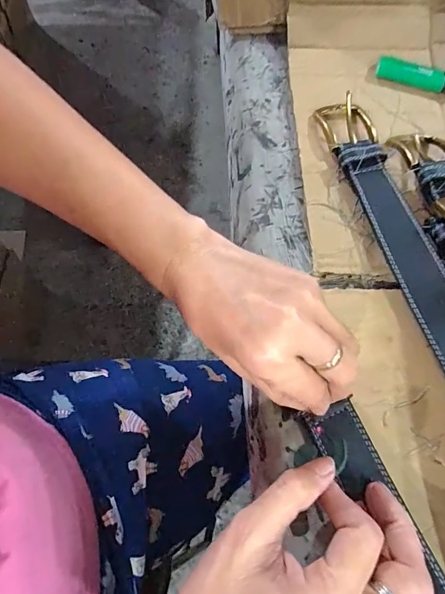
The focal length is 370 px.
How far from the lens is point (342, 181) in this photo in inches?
12.78

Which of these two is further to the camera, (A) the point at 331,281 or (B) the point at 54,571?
(A) the point at 331,281

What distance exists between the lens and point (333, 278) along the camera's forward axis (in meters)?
0.293

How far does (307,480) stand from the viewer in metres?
0.196

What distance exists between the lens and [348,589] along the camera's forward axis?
159 millimetres

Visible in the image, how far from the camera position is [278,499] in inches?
7.49

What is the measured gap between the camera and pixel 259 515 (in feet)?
0.616

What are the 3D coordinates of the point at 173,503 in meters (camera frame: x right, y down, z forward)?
(-0.043, 0.182, 0.330)

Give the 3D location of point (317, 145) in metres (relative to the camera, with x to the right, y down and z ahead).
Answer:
(0.089, -0.142, 0.344)

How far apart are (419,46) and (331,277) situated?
295mm

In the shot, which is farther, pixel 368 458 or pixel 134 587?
pixel 134 587

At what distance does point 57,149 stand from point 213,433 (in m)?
0.276

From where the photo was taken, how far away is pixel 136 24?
160.6 cm

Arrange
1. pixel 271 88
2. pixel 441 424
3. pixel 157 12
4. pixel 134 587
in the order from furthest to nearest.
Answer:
pixel 157 12 > pixel 271 88 > pixel 134 587 > pixel 441 424

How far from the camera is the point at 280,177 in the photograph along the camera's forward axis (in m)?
0.335

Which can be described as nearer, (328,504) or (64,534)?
(328,504)

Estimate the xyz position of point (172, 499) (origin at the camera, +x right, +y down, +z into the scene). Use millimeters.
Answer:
(-44, 178, 330)

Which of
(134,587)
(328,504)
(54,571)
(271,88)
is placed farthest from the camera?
(271,88)

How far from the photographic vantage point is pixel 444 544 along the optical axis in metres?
0.227

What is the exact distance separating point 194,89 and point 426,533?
156.1 centimetres

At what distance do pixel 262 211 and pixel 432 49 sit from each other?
275mm

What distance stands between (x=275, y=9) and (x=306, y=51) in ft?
0.200

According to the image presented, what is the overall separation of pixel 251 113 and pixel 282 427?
0.955 feet
